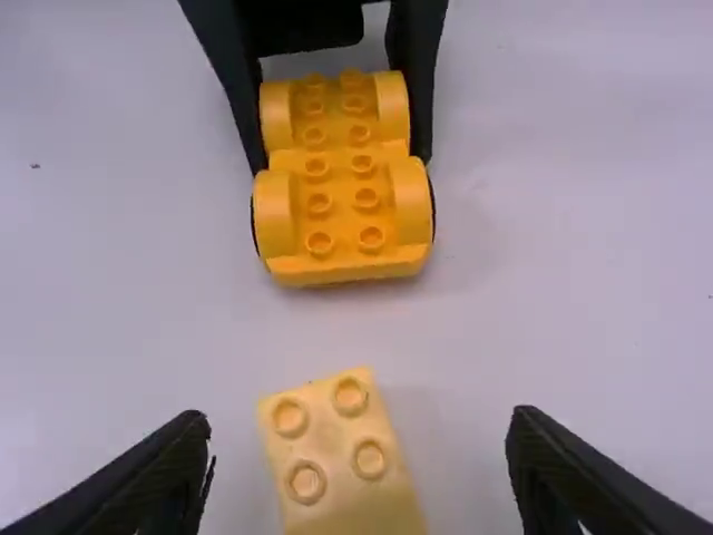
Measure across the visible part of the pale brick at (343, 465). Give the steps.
Real size ≈ 3.1 cm
Opposite edges: (276, 487), (399, 448)
Apparent size = √((399 - 276)² + (487 - 448)²) = 129 px
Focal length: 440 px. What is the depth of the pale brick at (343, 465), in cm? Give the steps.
Distance from the camera = focal length × real size / apparent size = 440 × 3.1 / 129 = 10.6 cm
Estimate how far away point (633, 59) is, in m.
0.218
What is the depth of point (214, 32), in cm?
14.7
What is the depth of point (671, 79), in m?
0.209
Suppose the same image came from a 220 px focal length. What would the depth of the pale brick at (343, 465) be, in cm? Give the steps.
Distance from the camera = focal length × real size / apparent size = 220 × 3.1 / 129 = 5.3 cm
